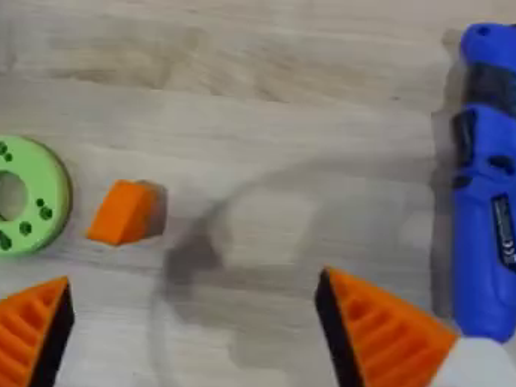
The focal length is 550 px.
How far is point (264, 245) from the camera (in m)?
0.400
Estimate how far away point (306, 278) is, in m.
0.398
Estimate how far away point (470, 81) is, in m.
0.356
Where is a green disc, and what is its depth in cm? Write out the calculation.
Location: (17, 156)
Edge pixels: (9, 138), (9, 256)
Apparent size = 256 - 138 = 118 px
Physical size ~ 8.6 cm
Depth = focal length * physical size / apparent size = 550 * 8.6 / 118 = 40.1 cm
